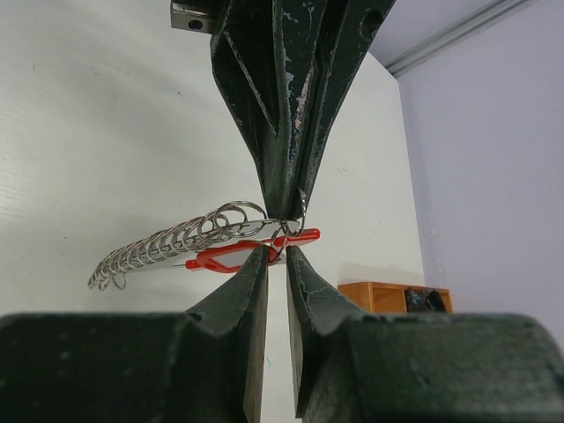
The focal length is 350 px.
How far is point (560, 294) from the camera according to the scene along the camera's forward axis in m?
0.51

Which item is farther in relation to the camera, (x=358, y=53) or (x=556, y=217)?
(x=556, y=217)

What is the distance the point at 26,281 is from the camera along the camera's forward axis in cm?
22.1

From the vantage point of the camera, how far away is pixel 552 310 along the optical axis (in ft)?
1.66

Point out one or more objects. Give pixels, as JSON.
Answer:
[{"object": "keyring", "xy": [166, 242]}]

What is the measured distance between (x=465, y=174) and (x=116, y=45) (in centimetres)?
60.9

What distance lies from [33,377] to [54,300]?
24.2 centimetres

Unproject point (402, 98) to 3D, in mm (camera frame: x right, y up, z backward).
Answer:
(280, 266, -795)

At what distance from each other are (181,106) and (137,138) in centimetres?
6.5

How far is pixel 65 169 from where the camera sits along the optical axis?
25.3 centimetres

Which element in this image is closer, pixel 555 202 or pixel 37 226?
pixel 37 226

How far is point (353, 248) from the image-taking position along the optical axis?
497 millimetres

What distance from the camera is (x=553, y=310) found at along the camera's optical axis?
50.5 cm

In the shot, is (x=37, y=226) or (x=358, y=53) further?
(x=37, y=226)

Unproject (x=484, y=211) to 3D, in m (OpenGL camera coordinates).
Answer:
(0.361, 0.001, -0.609)

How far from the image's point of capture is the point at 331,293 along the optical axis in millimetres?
92

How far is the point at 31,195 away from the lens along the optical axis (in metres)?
0.23

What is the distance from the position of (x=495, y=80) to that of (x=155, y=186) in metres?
0.67
